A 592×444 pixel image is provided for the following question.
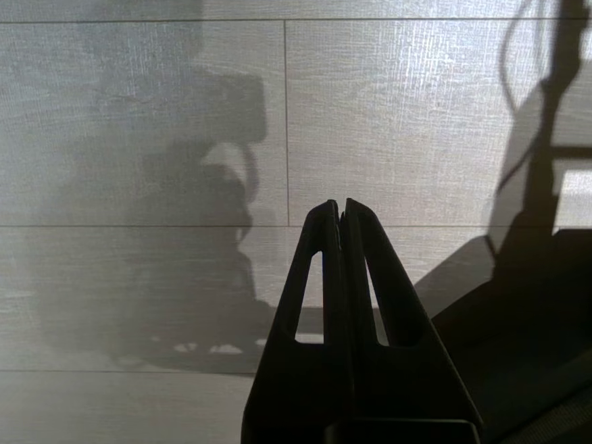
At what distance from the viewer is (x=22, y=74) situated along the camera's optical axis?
0.41 metres

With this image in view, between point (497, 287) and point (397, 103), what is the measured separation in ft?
0.77

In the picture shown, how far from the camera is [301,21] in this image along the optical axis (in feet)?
1.27

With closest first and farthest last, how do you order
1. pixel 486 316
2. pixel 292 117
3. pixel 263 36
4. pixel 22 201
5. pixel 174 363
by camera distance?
pixel 263 36, pixel 292 117, pixel 22 201, pixel 486 316, pixel 174 363

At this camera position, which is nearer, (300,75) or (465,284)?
(300,75)

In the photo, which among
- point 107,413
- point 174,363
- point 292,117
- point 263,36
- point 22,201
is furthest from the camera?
point 107,413

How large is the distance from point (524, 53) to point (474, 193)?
13.4cm

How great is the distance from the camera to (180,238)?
1.552 ft

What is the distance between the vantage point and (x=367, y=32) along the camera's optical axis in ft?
1.28

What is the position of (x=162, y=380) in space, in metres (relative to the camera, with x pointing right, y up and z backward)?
(-0.169, -0.200, -0.552)

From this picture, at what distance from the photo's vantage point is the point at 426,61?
398 millimetres

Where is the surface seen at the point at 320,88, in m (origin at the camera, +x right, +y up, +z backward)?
(0.023, 0.123, -0.410)

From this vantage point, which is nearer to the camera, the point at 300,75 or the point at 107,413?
the point at 300,75

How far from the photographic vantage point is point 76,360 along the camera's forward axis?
54.6 centimetres

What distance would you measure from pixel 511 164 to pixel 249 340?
345 mm

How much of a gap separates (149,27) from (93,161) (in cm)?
14.3

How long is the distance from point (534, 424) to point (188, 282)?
35.5cm

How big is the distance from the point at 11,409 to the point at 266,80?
1.801ft

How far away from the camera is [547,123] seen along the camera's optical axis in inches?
16.30

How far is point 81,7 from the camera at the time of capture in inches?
15.38

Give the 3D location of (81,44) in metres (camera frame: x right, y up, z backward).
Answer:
(-0.195, 0.161, -0.402)

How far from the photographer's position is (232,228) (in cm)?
46.7

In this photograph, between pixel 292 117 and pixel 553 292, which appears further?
pixel 553 292
